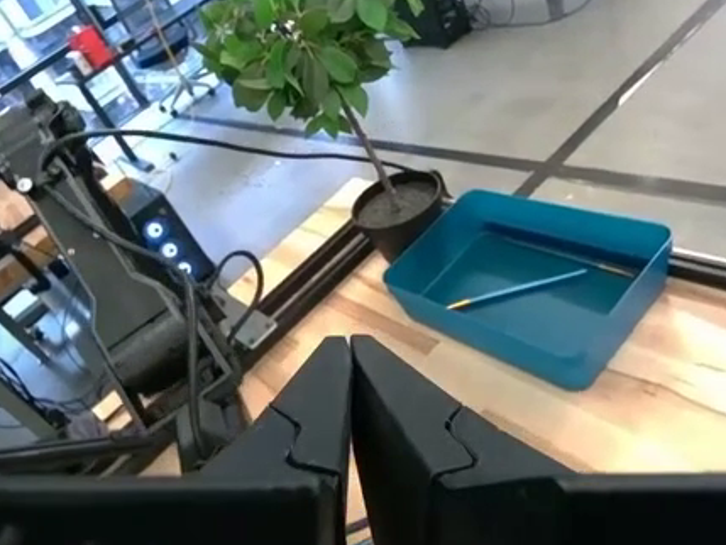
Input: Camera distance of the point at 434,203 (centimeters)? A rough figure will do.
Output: approximately 70 cm
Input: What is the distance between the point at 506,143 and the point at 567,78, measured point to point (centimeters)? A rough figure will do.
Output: approximately 52 cm
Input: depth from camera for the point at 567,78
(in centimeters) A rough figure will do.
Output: approximately 271 cm
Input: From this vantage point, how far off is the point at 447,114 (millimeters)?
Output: approximately 2916 mm
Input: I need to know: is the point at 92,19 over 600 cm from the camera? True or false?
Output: false
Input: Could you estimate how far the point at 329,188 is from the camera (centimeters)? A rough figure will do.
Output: approximately 283 cm
